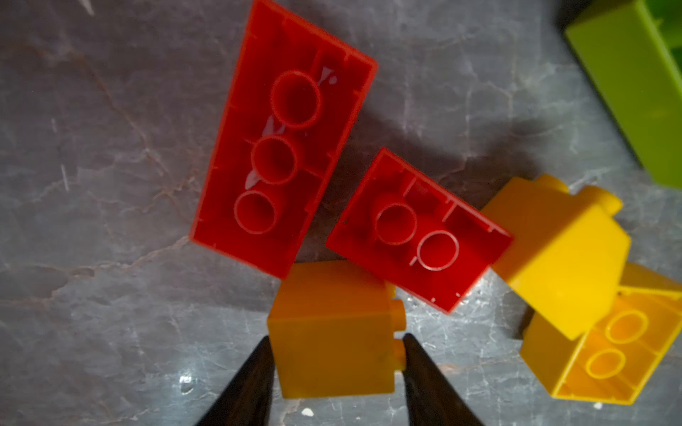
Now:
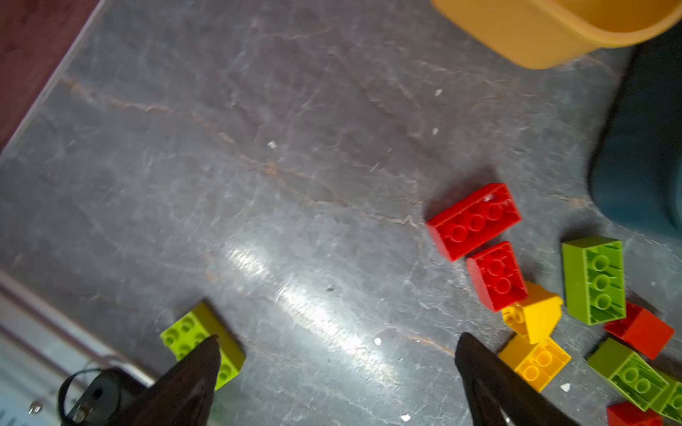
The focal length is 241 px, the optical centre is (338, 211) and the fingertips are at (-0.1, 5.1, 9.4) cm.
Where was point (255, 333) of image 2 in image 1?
out of view
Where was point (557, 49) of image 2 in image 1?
out of view
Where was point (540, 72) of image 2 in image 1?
out of view
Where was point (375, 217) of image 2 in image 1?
[148, 258]
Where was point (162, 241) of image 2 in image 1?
out of view
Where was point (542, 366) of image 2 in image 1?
[624, 342]
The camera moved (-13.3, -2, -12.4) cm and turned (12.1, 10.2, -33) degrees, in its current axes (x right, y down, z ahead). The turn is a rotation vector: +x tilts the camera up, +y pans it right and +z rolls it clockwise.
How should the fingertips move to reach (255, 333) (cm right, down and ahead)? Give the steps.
In image 1: out of view, so can't triangulate
Estimated depth ≈ 21.8 cm
Right of the camera ≈ -7.5 cm
Down from the camera ≈ 10.4 cm
From the fingertips = (right, down, depth) - fingertips = (-7.5, 10.4, 21.8) - (-0.1, 5.1, 9.4) = (-7.4, 5.3, 12.4) cm
Would closing now pinch that exact spot? no
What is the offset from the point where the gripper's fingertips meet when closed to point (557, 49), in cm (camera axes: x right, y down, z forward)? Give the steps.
In image 1: out of view, so can't triangulate
Estimated depth ≈ 15.7 cm
Right of the camera ≈ 14.4 cm
Down from the camera ≈ -9.9 cm
From the fingertips = (right, down, depth) - fingertips = (14.4, -9.9, 15.7) - (-0.1, 5.1, 9.4) = (14.5, -15.0, 6.3) cm
Would closing now pinch that exact spot? no
